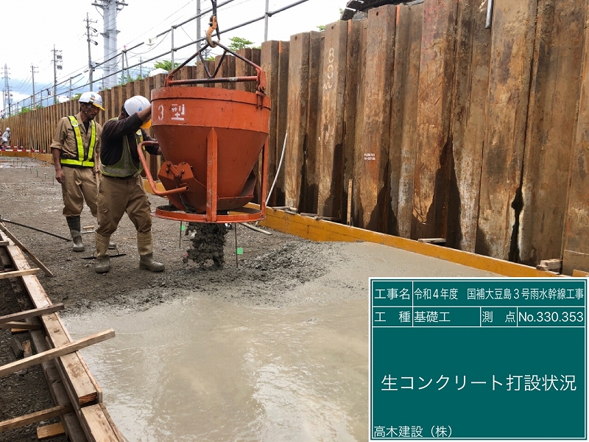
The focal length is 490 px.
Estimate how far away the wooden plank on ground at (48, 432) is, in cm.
245.7
